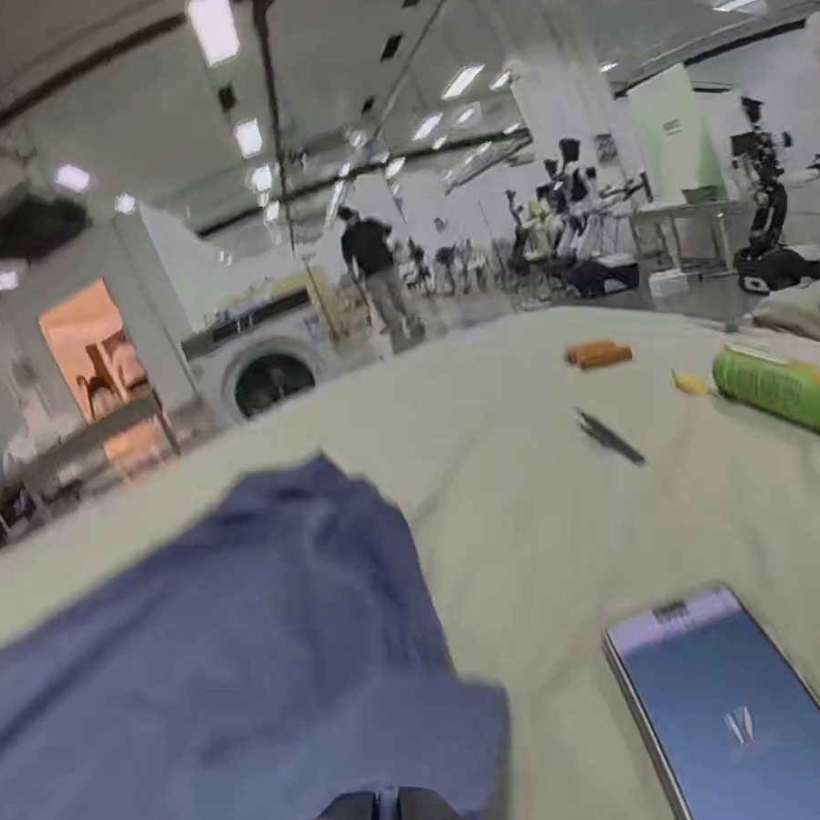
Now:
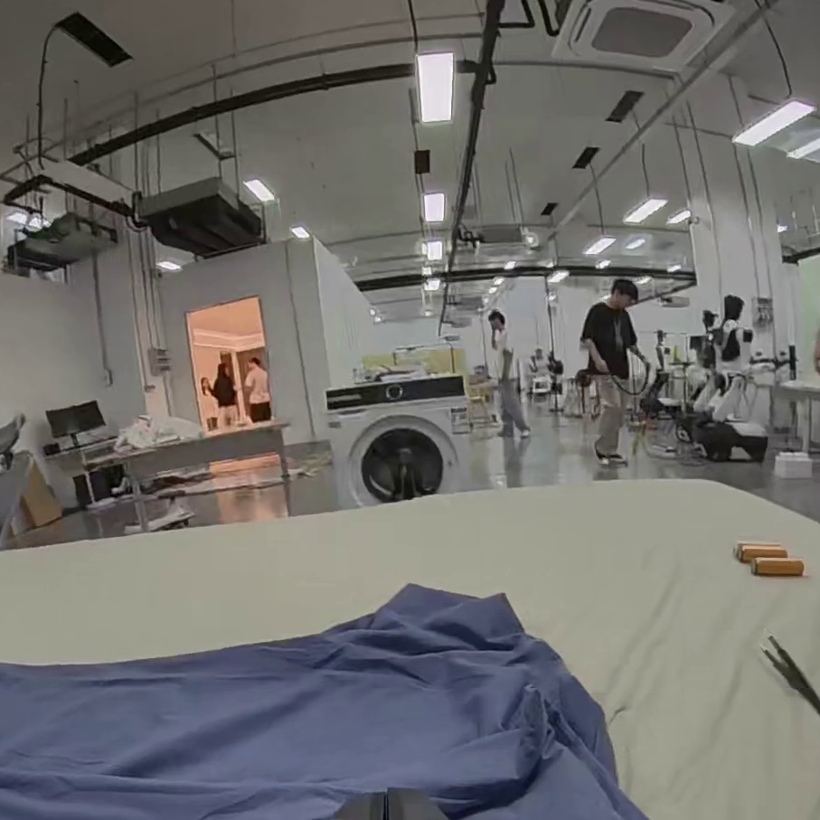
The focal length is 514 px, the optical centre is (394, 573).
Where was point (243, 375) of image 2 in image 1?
[112, 358]
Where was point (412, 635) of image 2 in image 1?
[247, 510]
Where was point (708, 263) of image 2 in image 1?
[539, 115]
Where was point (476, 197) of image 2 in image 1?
[290, 115]
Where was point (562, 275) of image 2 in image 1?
[399, 164]
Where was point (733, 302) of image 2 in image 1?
[569, 144]
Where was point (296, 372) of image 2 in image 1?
[161, 337]
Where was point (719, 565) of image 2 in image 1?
[550, 373]
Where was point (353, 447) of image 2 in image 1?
[222, 387]
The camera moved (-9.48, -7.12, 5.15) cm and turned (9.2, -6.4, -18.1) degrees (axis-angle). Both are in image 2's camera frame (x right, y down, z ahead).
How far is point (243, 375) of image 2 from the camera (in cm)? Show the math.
Match in image 1: (112, 358)
Lens distortion: too large to triangulate
Depth ≈ 690.0 cm
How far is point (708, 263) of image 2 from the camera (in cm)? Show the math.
Match in image 1: (539, 115)
Lens distortion: too large to triangulate
Depth ≈ 525.8 cm
